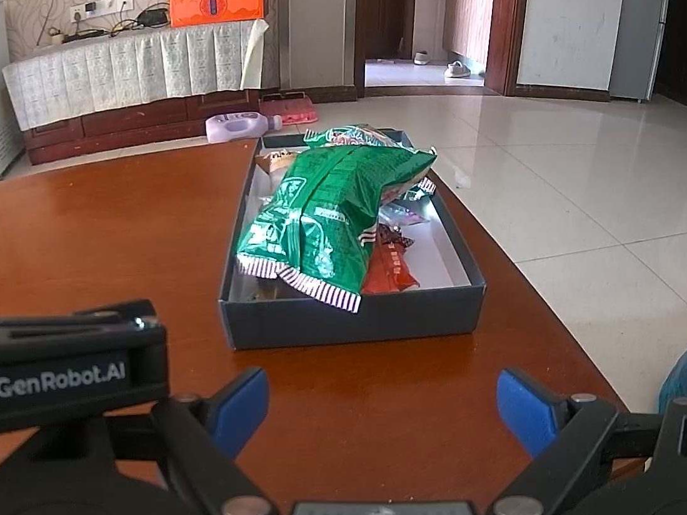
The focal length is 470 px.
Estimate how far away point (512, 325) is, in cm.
31.1
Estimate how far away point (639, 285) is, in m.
1.16
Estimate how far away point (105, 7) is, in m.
1.75
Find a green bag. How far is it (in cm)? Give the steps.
Pixel: (312, 237)
Edges: (292, 286), (364, 145)
Span in the image = √((364 - 292)² + (286 - 145)²) = 158 px
Real span ≈ 10.0 cm
Distance from the camera = focal length × real span / span in the image = 470 × 10.0 / 158 = 29.7 cm
